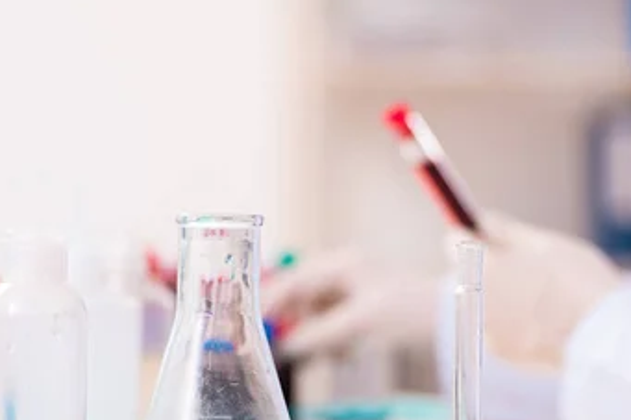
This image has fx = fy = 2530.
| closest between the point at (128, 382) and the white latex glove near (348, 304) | point at (128, 382) |
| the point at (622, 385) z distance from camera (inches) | 61.3 |
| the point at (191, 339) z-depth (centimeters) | 102.4 |
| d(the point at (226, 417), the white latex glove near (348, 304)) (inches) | 38.2 |
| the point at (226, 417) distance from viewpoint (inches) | 39.9 |
